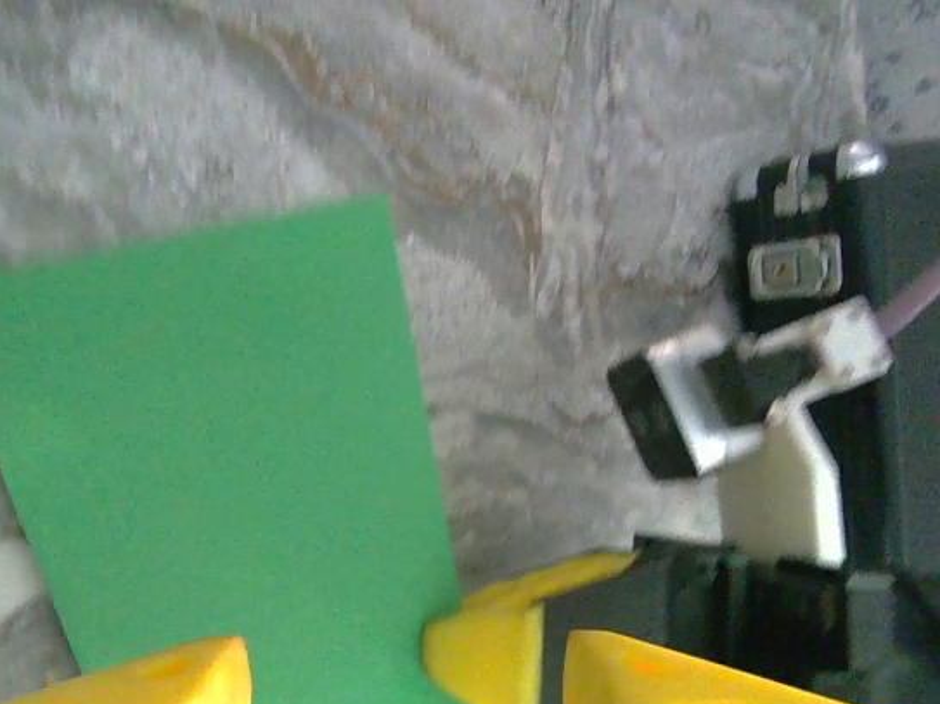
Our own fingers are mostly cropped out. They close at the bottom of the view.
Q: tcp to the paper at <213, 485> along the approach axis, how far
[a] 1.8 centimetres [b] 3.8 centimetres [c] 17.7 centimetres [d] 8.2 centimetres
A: d
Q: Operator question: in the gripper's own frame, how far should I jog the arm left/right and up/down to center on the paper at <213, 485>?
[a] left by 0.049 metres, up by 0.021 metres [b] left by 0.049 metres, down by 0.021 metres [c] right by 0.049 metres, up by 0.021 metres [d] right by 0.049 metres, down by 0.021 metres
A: b
